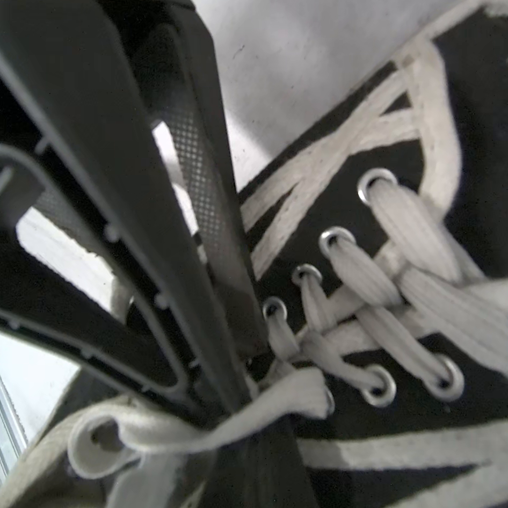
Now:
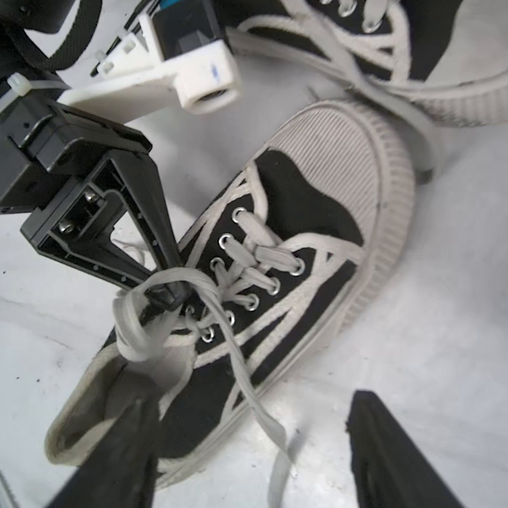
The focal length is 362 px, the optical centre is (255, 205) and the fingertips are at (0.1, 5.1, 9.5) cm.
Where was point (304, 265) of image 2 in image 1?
out of view
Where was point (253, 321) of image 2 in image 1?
[371, 437]
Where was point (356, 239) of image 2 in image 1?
out of view
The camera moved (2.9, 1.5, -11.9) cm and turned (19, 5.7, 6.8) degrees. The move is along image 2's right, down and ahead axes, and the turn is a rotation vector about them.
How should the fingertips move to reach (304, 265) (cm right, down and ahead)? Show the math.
Same point in image 1: out of view, so can't triangulate
Depth by eye ≈ 17.9 cm
Right of the camera ≈ 2.4 cm
Down from the camera ≈ 2.8 cm
Offset = (right, down, depth) - fingertips = (2.4, 2.8, 17.9) - (0.1, 5.1, 9.5) = (2.3, -2.3, 8.4) cm
Between the fingers? no
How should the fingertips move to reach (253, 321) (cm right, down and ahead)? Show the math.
Same point in image 1: (371, 437)
Lens distortion: small
Without the rotation = (371, 437) rotated by (-19, -5.7, -6.8) degrees = (406, 626)
Disparity in y = 626 - 321 = 305 px
Pixels from centre = 626 - 205 = 421 px
Depth = (focal length × move down - pixels from centre × move ahead) / disparity = (362 × 1.5 - 421 × (-11.9)) / 305 = (543 - (-5009.9)) / 305 = 5552.9 / 305 = 18.2 cm
Right of the camera ≈ -0.1 cm
Down from the camera ≈ 5.5 cm
Offset = (right, down, depth) - fingertips = (-0.1, 5.5, 18.2) - (0.1, 5.1, 9.5) = (-0.2, 0.4, 8.7) cm
Between the fingers? no
